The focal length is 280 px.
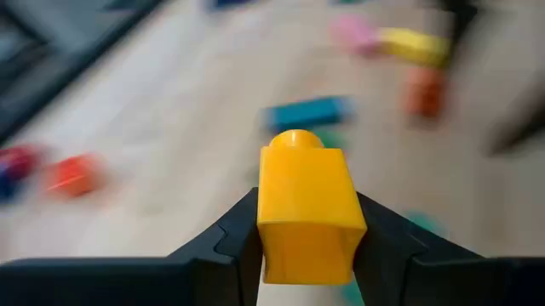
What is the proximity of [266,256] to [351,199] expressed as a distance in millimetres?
31

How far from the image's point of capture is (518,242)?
169 mm

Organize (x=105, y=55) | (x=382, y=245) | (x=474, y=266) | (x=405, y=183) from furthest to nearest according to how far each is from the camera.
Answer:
1. (x=105, y=55)
2. (x=405, y=183)
3. (x=382, y=245)
4. (x=474, y=266)

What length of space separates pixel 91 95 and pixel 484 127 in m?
0.441

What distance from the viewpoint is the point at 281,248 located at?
0.081 m

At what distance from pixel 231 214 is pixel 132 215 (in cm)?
19.6

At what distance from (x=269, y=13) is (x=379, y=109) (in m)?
0.244

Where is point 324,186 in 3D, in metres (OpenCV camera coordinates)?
(0.015, 0.010, 0.087)

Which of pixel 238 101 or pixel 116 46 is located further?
pixel 116 46

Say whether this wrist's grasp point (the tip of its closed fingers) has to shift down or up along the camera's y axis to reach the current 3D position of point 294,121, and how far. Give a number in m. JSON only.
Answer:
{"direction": "up", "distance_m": 0.050}

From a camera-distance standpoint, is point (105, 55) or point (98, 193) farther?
point (105, 55)

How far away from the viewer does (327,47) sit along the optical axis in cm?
32.6

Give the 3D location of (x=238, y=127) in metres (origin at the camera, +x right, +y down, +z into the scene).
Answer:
(-0.036, -0.028, 0.275)

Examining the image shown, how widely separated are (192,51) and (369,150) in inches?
11.02

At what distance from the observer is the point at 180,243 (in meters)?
0.213

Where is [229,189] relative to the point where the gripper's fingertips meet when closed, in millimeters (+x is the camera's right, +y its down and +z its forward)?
(-49, 10, 124)

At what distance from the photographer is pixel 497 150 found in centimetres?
20.7

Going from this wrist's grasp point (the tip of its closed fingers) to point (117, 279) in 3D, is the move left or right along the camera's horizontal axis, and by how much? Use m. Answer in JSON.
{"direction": "left", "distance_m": 0.030}

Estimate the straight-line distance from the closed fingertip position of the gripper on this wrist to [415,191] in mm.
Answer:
131

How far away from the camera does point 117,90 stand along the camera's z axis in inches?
14.09

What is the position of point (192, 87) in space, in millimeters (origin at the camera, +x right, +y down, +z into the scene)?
(-99, -81, 329)

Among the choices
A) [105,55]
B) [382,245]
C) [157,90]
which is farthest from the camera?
[105,55]

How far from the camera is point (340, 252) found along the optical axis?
82mm

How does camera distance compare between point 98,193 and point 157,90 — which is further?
point 157,90

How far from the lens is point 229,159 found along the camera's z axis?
9.99 inches

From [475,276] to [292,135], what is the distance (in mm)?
81

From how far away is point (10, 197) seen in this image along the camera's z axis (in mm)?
275
